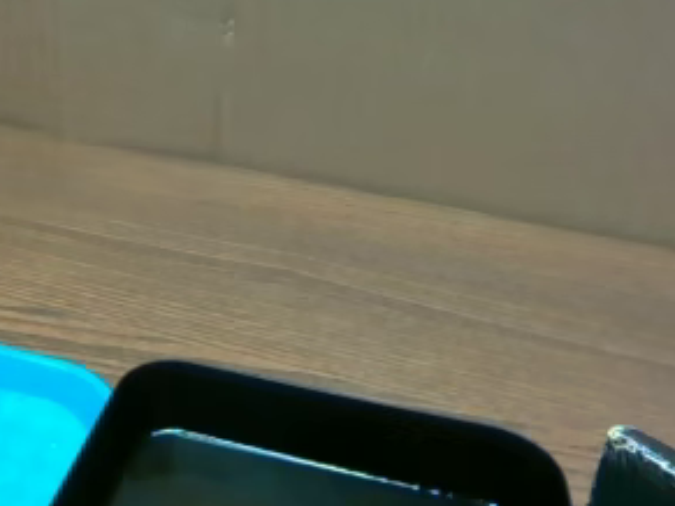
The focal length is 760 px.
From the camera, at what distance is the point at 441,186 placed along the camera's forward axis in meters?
0.641

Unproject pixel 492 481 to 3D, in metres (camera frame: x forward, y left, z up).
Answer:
(0.346, -0.065, -0.097)

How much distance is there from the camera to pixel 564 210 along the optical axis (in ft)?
2.086

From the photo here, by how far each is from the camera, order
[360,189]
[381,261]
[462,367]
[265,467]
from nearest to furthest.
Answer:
[265,467] → [462,367] → [381,261] → [360,189]

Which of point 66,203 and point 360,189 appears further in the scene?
point 360,189

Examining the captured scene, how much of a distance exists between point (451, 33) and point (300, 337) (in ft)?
0.889

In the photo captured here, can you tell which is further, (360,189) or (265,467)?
(360,189)

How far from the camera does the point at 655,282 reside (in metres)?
0.578

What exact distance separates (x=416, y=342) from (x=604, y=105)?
0.836ft

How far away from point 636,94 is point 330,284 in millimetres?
273

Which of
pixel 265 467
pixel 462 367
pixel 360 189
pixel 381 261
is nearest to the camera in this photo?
pixel 265 467

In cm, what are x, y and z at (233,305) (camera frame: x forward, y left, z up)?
(46.7, 6.6, -3.2)

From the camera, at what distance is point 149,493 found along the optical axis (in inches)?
12.69

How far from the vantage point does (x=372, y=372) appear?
0.431m

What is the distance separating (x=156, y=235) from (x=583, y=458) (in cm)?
29.9

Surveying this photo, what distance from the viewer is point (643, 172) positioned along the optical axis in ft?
2.003

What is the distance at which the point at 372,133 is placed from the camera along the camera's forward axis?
2.048 feet

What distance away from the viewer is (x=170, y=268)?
49.0 cm

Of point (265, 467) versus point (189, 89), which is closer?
point (265, 467)

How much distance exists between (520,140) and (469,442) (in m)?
0.328

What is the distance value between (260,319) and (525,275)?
0.206 meters

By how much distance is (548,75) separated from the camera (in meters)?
0.581

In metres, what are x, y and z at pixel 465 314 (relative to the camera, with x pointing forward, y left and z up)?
(0.499, -0.078, -0.038)
